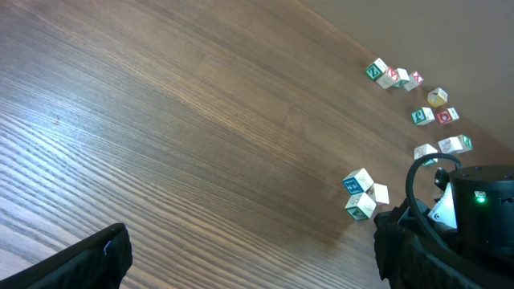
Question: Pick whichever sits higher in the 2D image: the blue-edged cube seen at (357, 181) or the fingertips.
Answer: The blue-edged cube seen at (357, 181).

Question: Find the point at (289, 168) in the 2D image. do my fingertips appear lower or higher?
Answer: Lower.

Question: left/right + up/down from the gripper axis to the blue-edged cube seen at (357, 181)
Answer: 0.155 meters to the right / 0.157 meters down.

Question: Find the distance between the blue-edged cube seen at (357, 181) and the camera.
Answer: 0.404 meters.

